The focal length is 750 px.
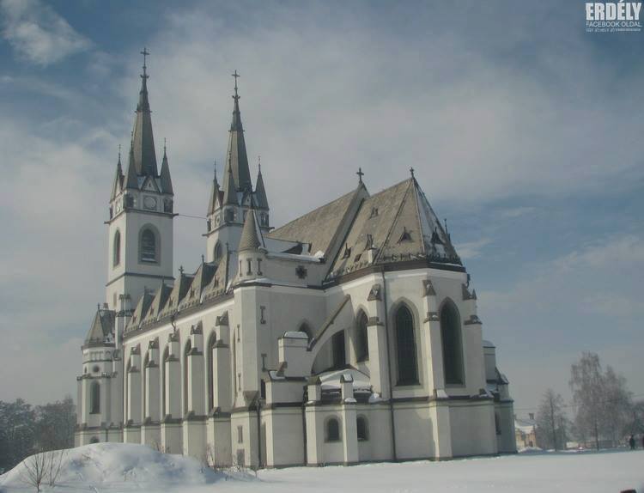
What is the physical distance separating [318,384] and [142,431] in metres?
28.0

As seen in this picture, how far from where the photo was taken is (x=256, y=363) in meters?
48.4

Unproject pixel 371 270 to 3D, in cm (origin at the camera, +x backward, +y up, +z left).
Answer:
(-4756, -149, -312)

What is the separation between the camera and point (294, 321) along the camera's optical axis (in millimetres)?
51281

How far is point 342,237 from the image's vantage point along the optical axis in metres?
54.6

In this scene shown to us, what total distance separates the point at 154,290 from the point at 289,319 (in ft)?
106

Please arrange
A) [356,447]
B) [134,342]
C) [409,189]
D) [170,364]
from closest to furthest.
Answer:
[356,447] < [409,189] < [170,364] < [134,342]

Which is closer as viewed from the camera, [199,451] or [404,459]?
[404,459]

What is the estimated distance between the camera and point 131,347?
73188mm

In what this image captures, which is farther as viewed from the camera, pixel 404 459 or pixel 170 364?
pixel 170 364

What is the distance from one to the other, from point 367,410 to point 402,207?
13519 mm

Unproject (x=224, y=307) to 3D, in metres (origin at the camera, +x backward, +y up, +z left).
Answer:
(-54.91, -4.41, 7.10)

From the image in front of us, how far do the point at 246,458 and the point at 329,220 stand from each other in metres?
19.1

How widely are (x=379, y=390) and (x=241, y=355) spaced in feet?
31.6

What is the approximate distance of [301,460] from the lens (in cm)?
4422

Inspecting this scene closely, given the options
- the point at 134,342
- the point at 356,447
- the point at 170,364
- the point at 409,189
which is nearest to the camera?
the point at 356,447

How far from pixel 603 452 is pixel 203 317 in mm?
30130

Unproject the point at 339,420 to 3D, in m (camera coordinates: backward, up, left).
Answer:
(-43.28, -9.99, -1.01)

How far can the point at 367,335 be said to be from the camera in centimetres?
4819

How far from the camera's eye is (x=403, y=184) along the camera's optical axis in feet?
169

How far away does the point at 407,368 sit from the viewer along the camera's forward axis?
4556cm

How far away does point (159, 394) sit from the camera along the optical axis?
65750 millimetres
